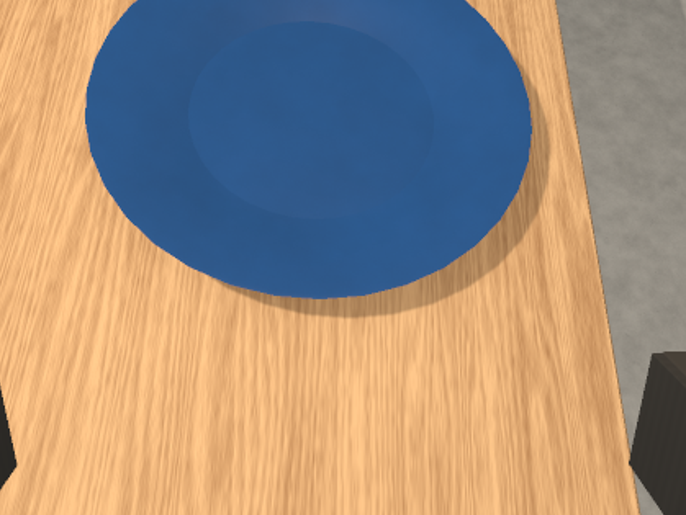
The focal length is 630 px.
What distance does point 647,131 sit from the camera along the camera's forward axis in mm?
1512

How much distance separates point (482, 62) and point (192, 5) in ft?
0.602

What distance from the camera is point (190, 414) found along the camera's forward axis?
0.972 ft

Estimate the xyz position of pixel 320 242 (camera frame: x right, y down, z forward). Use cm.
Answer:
(-1.2, -0.8, 33.2)

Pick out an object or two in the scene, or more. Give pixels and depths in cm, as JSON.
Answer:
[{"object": "plate", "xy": [308, 121], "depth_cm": 37.3}]

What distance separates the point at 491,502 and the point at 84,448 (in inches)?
7.48

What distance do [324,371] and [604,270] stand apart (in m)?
1.167

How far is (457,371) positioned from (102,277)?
0.189m

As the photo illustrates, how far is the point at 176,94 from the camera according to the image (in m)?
0.370

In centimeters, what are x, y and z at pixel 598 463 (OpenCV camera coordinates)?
(12.3, 10.0, 30.4)

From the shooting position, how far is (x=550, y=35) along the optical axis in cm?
42.8

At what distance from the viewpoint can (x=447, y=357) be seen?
32.1cm

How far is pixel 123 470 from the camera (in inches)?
11.13

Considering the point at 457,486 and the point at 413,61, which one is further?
the point at 413,61

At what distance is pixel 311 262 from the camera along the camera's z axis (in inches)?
12.68

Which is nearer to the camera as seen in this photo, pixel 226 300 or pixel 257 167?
pixel 226 300

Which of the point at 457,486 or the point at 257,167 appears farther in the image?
the point at 257,167

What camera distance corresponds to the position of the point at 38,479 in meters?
0.278
